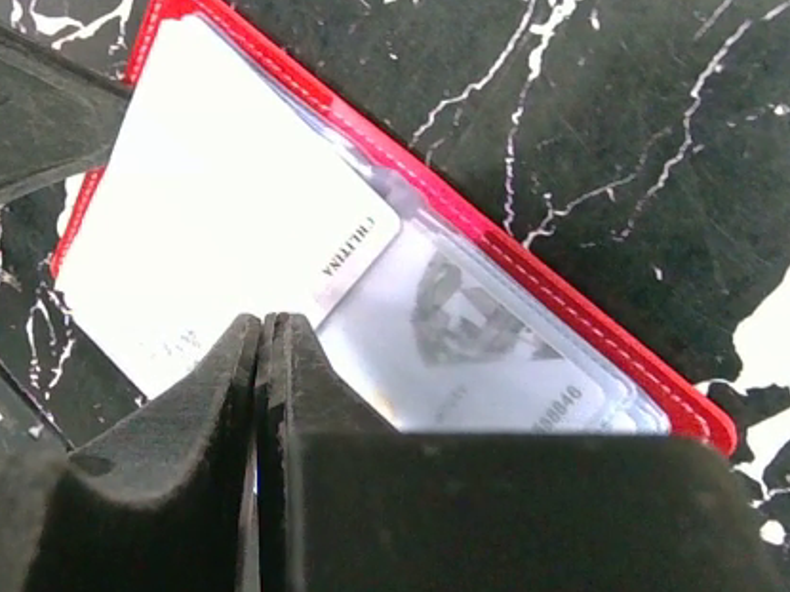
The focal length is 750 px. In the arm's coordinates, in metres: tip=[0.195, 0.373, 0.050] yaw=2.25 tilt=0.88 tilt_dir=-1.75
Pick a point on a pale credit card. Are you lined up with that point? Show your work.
Pale credit card: pixel (217, 206)
Spot straight below the gripper: (326, 297)
Offset right in the image ≈ -0.030 m
Offset up in the image ≈ 0.017 m
Image right, in the arm's axes = (cos(yaw), sin(yaw)) = (cos(2.25), sin(2.25)) = (-0.628, 0.778)
Image up, in the arm's axes = (-sin(yaw), cos(yaw)) = (-0.778, -0.628)
Move = offset right · image right + offset up · image up = -0.030 · (-0.628, 0.778) + 0.017 · (-0.778, -0.628) = (0.006, -0.034) m
New position = tip + move = (0.195, 0.373) + (0.006, -0.034) = (0.201, 0.339) m
Length of the move = √(0.006² + (-0.034)²) = 0.035 m
Lined up (within 0.02 m)? 0.035 ≥ 0.02, so no
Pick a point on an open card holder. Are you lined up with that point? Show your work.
Open card holder: pixel (532, 269)
Spot straight below the gripper: (326, 297)
Offset right in the image ≈ 0.042 m
Offset up in the image ≈ 0.012 m
Image right, in the arm's axes = (cos(yaw), sin(yaw)) = (cos(2.25), sin(2.25)) = (-0.628, 0.778)
Image up, in the arm's axes = (-sin(yaw), cos(yaw)) = (-0.778, -0.628)
Move = offset right · image right + offset up · image up = 0.042 · (-0.628, 0.778) + 0.012 · (-0.778, -0.628) = (-0.036, 0.025) m
New position = tip + move = (0.195, 0.373) + (-0.036, 0.025) = (0.159, 0.398) m
Length of the move = √((-0.036)² + 0.025²) = 0.044 m
Lined up (within 0.02 m)? 0.044 ≥ 0.02, so no
